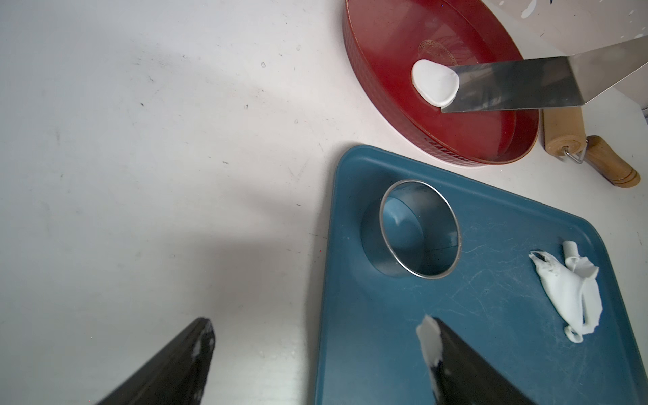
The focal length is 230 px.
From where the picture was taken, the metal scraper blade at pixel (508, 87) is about 10 inches away.
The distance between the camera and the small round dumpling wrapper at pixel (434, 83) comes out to 11 inches.
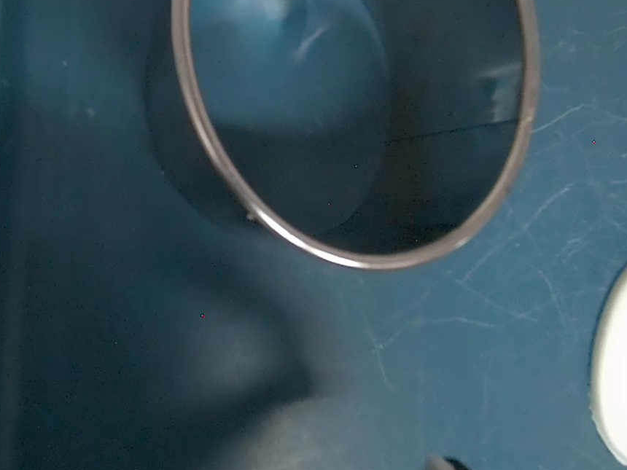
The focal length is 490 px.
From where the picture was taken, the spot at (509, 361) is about 6 inches away.
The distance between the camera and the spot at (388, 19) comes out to 5 inches.
